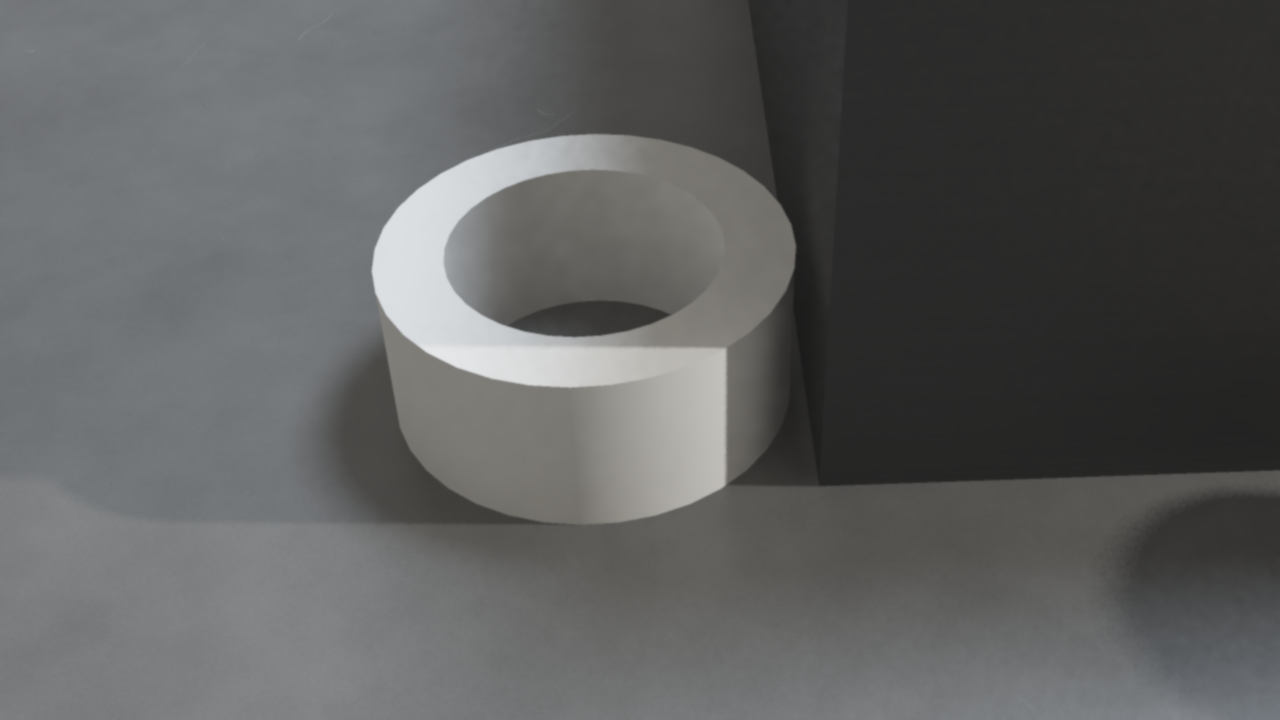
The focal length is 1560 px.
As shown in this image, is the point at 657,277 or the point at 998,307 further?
the point at 657,277

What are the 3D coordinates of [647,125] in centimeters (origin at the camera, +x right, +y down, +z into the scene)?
(0.3, -8.4, 55.7)

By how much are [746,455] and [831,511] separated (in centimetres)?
2.7

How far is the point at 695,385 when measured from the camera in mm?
388

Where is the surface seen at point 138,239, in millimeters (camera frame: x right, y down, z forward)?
(-165, -40, 514)

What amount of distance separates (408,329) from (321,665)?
3.38 inches

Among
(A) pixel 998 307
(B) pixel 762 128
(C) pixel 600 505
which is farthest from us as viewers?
(B) pixel 762 128

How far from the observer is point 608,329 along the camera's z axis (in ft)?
1.542

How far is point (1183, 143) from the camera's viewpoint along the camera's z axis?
34.8 centimetres

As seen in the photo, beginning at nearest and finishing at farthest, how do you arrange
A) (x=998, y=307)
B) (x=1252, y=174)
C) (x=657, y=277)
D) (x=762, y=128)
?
(x=1252, y=174), (x=998, y=307), (x=657, y=277), (x=762, y=128)

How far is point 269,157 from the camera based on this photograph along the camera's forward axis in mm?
549

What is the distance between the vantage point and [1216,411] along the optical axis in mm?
401

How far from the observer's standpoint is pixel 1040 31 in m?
0.330

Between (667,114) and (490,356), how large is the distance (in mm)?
201

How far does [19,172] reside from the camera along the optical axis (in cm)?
54.7

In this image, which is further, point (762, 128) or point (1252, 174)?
point (762, 128)

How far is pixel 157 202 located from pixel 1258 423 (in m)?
0.355

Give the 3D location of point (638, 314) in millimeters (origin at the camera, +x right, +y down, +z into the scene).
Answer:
(0, -14, 475)

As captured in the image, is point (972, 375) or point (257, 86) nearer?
point (972, 375)

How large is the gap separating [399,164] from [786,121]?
0.146 m

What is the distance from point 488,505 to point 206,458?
0.273 ft

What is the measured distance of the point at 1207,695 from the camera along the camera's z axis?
1.183ft

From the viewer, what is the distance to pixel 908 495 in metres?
0.413
